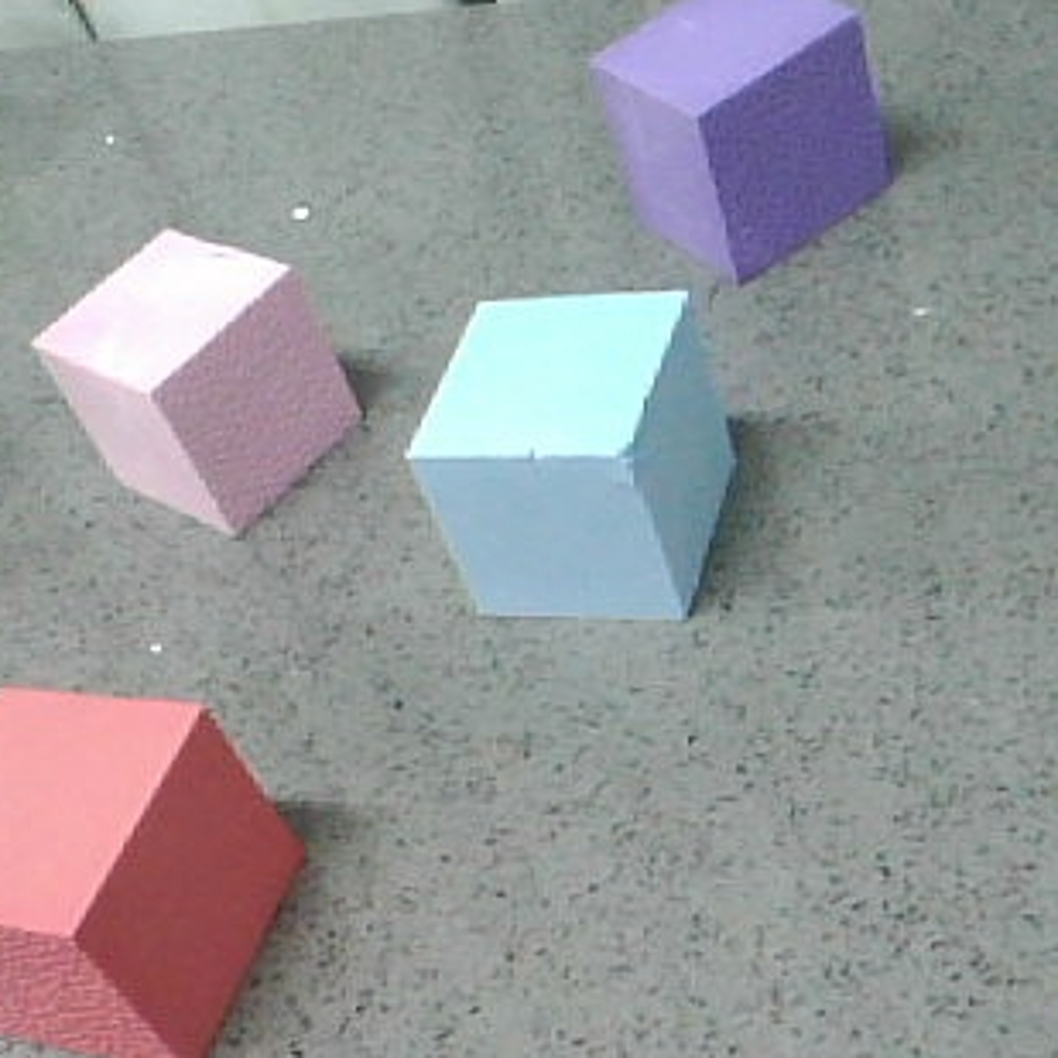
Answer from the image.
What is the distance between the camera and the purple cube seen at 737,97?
48.2 cm.

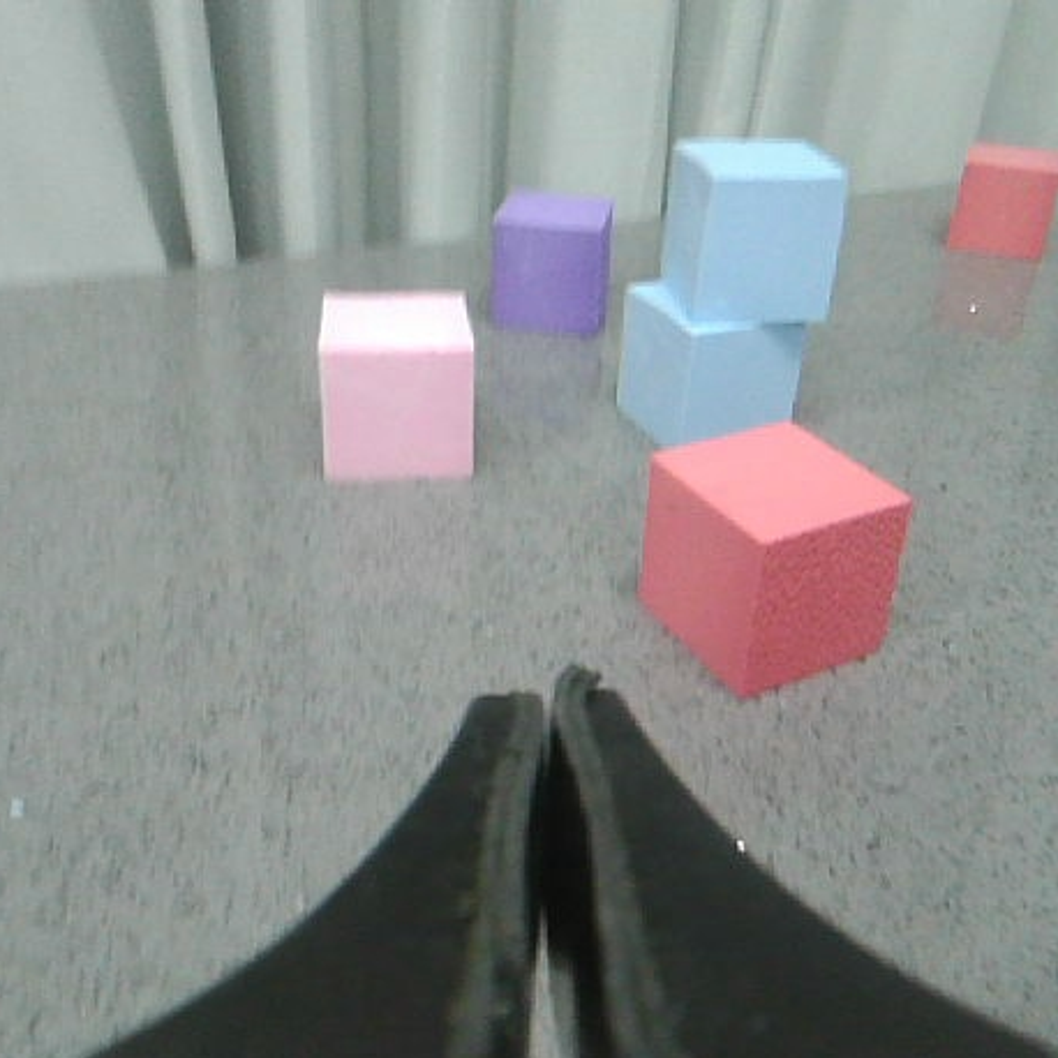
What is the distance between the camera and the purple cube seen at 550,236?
60.0 cm.

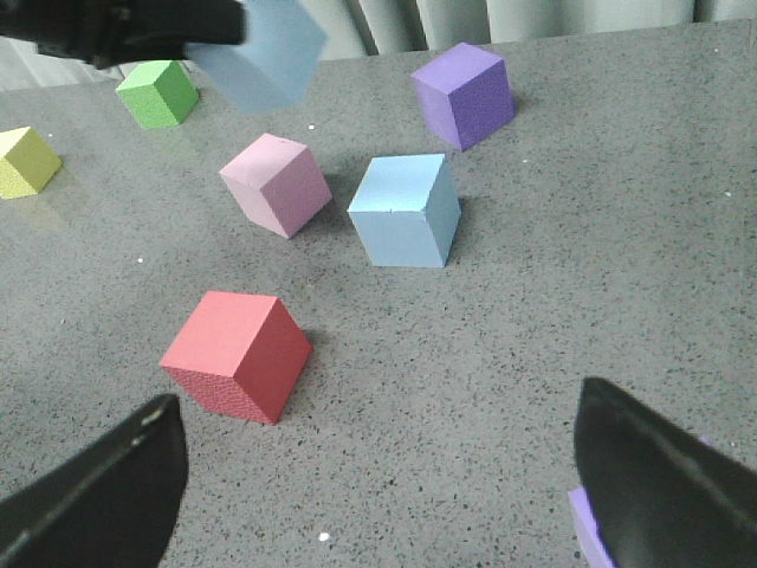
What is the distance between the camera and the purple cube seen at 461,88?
48.3 cm.

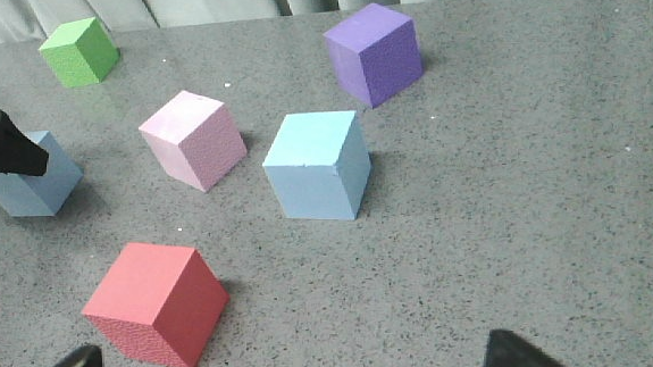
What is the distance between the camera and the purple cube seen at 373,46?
48.2 cm.

